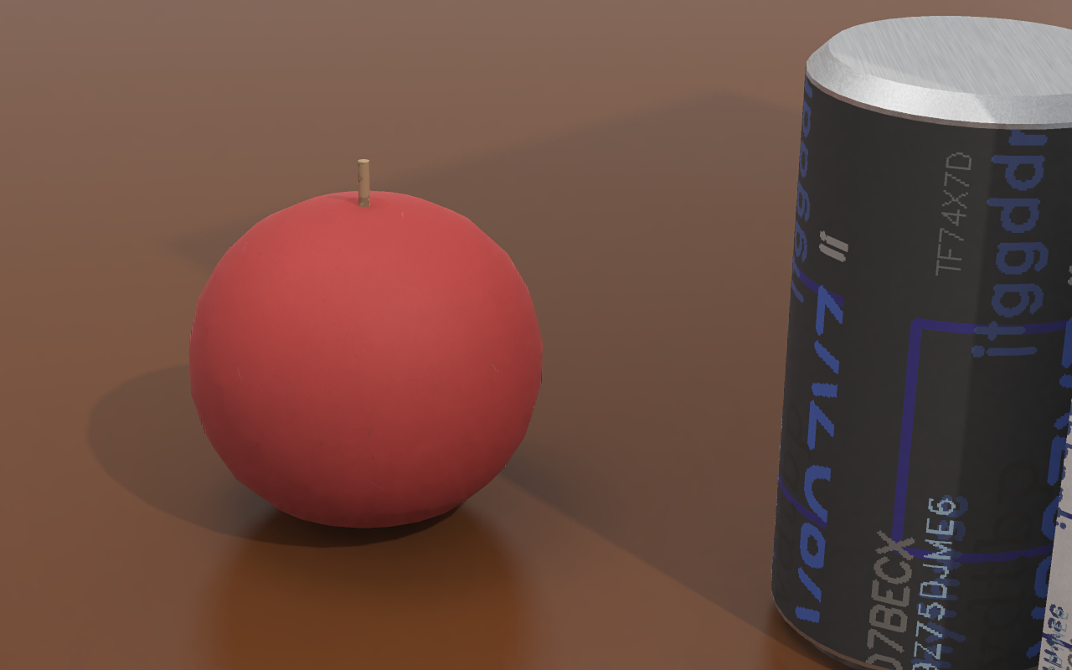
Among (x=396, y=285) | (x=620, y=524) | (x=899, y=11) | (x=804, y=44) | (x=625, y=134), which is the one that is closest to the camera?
(x=396, y=285)

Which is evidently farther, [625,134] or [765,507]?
[625,134]

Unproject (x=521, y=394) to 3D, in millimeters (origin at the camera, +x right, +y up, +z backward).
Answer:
(-3, -13, -461)

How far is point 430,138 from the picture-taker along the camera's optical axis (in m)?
0.755

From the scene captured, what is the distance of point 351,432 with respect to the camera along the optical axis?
0.441 metres

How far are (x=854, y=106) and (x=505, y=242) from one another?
0.917 feet

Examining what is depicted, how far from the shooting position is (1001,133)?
0.374 meters

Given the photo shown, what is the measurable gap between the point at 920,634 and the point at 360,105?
0.428 m

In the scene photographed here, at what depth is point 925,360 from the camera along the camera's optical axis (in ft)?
1.287

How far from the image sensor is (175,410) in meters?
0.537

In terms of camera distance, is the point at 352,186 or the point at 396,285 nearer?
the point at 396,285

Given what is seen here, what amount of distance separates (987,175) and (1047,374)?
0.138 ft

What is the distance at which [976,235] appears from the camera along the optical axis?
0.381 m

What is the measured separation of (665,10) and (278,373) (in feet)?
1.734

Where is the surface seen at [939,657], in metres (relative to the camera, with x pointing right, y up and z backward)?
(0.079, -0.063, -0.415)

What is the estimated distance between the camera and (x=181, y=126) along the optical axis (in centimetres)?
76.3

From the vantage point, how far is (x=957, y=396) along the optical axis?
1.291 feet
